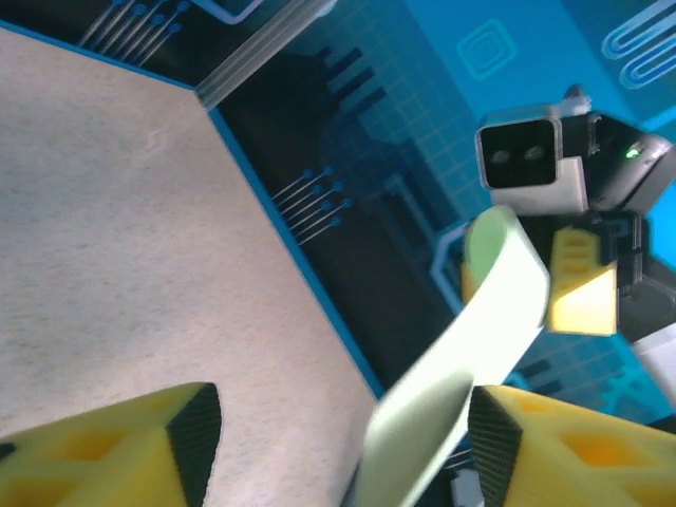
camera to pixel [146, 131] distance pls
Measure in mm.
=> approx. 600 mm
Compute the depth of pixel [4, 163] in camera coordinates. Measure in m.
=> approx. 0.387 m
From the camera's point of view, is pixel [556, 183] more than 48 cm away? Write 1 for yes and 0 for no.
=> 0
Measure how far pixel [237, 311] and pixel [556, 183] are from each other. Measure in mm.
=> approx. 443 mm
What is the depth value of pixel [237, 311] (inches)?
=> approx. 22.3 in
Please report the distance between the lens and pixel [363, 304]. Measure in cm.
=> approx. 83.1 cm
